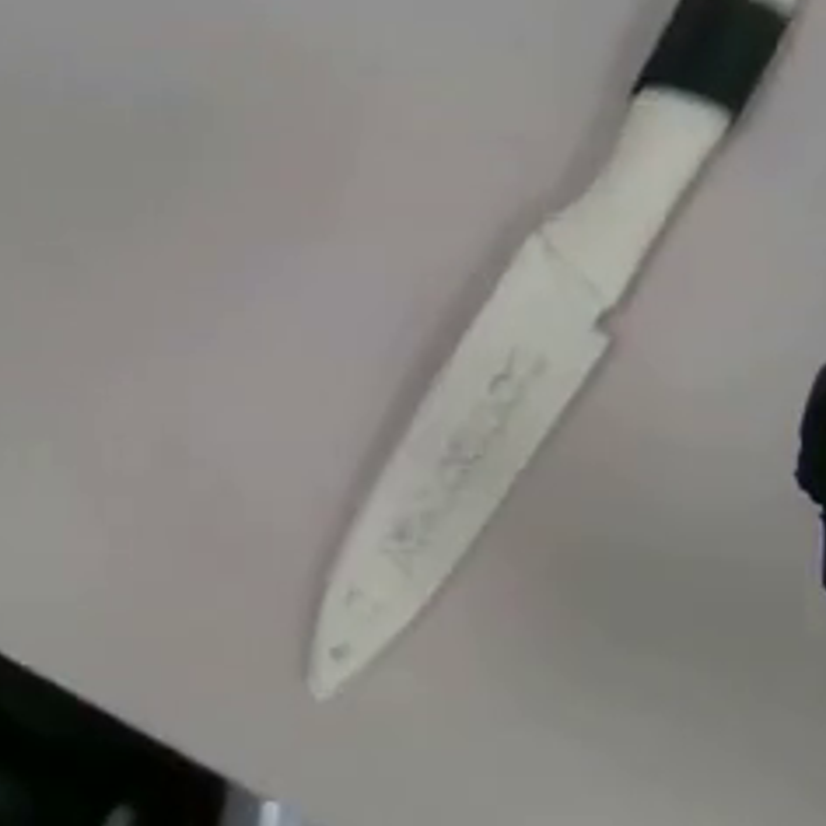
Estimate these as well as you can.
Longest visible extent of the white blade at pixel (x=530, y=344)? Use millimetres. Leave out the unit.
104

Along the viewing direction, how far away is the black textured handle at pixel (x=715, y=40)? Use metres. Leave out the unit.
0.228

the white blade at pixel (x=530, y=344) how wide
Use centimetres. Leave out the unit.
2.4

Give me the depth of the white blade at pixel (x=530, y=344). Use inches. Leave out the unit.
9.5

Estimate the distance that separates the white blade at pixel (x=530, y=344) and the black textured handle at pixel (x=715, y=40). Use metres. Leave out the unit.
0.072

